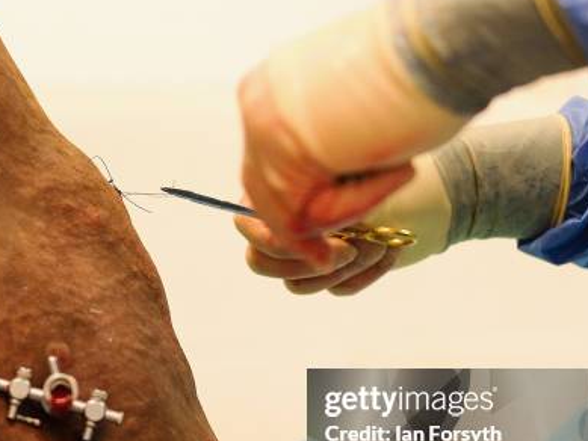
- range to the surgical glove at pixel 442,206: 98 centimetres
